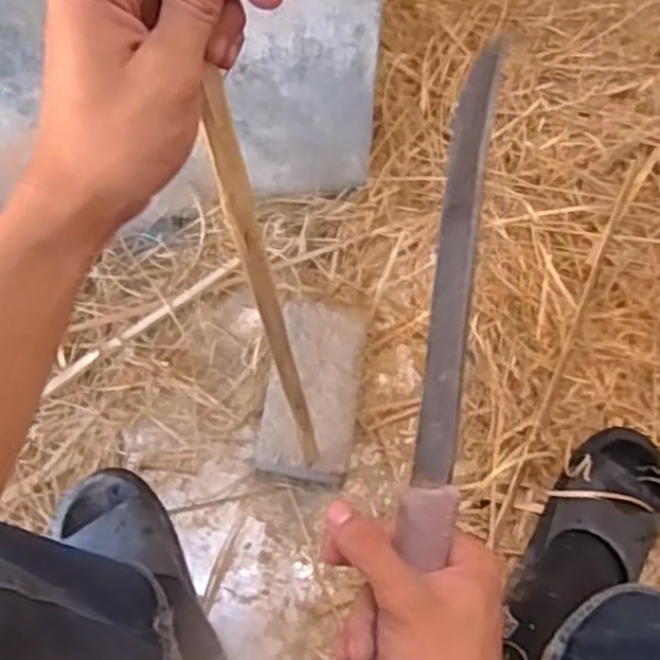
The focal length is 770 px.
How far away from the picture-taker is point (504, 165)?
3.561 ft

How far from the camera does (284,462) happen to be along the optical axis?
2.827 feet

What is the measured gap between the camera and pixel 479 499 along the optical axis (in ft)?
2.864

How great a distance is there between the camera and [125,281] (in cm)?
101.8

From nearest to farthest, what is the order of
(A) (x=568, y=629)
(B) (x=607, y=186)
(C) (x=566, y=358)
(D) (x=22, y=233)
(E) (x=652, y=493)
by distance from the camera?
(D) (x=22, y=233) < (A) (x=568, y=629) < (E) (x=652, y=493) < (C) (x=566, y=358) < (B) (x=607, y=186)

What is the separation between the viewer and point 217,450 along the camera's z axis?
91.9 centimetres

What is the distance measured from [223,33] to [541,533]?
2.282ft

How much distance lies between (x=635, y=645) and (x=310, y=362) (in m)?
0.452

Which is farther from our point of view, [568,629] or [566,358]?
[566,358]

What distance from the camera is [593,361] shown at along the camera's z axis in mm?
942

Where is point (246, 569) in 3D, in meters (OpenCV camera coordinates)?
(-0.091, 0.262, 0.860)

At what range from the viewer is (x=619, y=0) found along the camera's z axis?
116.5 centimetres

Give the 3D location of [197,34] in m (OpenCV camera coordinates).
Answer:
(-0.053, -0.119, 0.309)

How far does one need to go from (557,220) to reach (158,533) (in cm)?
63.9

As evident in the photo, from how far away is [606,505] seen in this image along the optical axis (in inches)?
32.59

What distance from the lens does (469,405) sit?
0.931m

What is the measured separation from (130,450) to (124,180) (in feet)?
2.181

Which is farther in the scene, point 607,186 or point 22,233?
point 607,186

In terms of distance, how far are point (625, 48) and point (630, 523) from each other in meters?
0.704

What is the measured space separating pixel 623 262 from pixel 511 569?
41.9 cm

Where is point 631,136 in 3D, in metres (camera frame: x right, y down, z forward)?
(0.413, -0.266, 1.040)

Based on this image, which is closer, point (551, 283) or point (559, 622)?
point (559, 622)

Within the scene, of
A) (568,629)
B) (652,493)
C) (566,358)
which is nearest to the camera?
(568,629)
